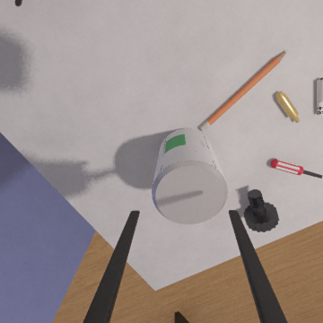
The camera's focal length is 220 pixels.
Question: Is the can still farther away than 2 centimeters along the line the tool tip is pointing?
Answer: yes

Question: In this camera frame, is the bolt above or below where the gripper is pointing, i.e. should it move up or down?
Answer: down

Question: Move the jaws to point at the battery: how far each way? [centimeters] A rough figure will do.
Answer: right by 17; up by 7

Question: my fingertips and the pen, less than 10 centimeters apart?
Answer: no

